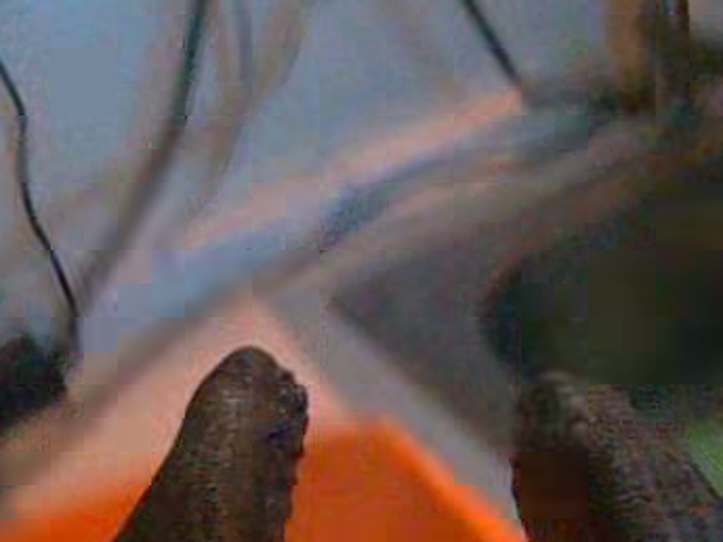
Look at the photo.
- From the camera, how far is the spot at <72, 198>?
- About 44 centimetres
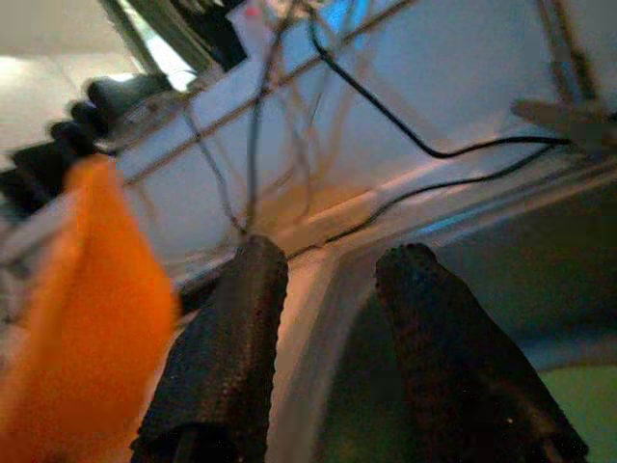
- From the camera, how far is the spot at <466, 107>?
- About 40 centimetres
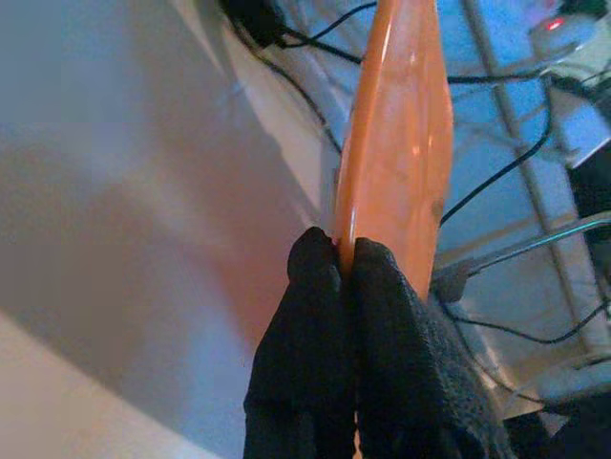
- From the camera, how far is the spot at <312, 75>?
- About 44 centimetres
